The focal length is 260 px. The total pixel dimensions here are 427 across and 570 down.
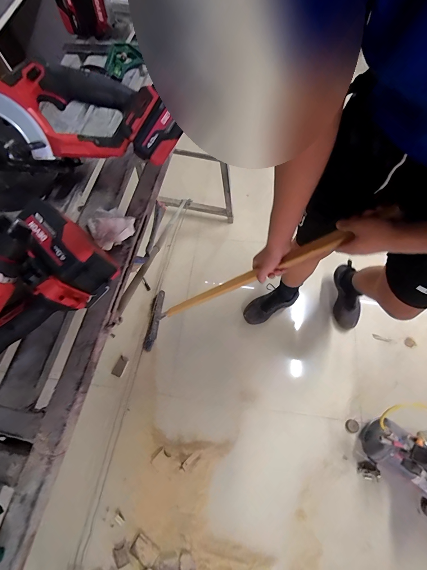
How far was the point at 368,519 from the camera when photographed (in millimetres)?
961

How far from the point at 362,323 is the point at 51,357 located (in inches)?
49.18

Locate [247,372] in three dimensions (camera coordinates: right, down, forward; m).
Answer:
(0.155, 0.396, 1.193)

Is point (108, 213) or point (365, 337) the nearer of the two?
point (108, 213)

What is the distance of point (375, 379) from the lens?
114.1 cm

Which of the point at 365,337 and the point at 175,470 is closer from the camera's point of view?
the point at 175,470

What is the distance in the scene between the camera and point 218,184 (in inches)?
59.39

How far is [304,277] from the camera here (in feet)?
3.392

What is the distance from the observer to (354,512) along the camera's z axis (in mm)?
970

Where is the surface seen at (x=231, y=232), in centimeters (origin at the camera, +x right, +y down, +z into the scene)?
(10.3, -29.6, 149.3)

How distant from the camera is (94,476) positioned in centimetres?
101.1

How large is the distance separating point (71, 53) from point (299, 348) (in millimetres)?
1238

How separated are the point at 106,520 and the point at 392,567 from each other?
3.375ft

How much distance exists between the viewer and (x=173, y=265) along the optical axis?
4.431 ft

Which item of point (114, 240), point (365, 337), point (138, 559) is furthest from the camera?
point (365, 337)

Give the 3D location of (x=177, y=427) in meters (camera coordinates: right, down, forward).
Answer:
(-0.148, 0.588, 1.091)

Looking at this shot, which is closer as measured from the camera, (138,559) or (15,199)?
(15,199)

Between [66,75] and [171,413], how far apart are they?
111.7 centimetres

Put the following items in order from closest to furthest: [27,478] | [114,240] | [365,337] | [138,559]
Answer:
[27,478]
[114,240]
[138,559]
[365,337]

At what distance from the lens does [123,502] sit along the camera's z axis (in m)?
1.002

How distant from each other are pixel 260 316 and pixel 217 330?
214 millimetres

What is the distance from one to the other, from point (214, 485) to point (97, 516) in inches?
17.58

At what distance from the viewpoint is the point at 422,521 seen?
3.126ft
